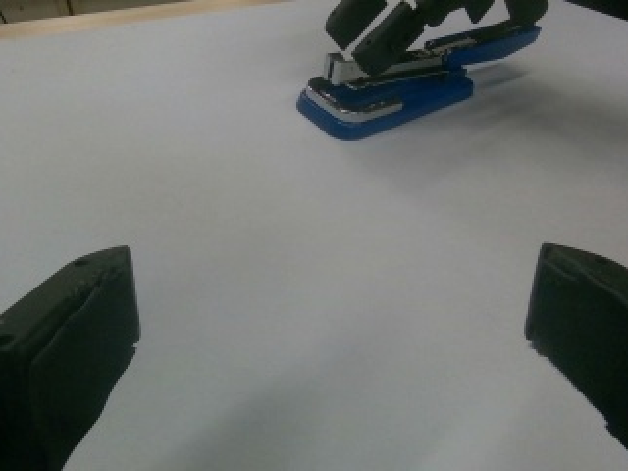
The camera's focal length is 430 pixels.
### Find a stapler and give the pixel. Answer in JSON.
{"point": [393, 95]}

